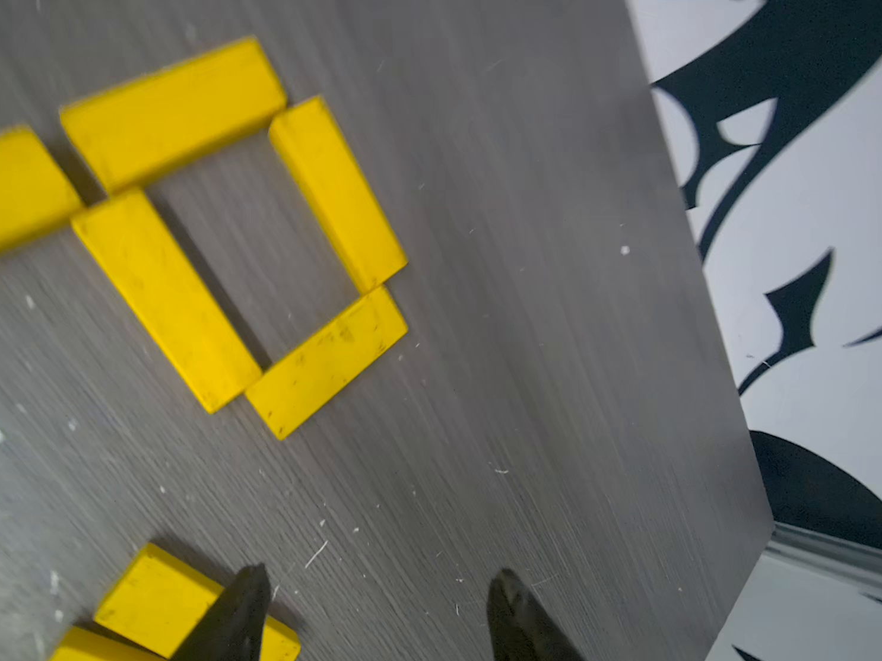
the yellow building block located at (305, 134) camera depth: 19.9 cm
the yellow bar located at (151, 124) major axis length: 9.1 cm
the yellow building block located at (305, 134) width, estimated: 3.3 cm
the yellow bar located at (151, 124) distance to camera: 17.1 cm
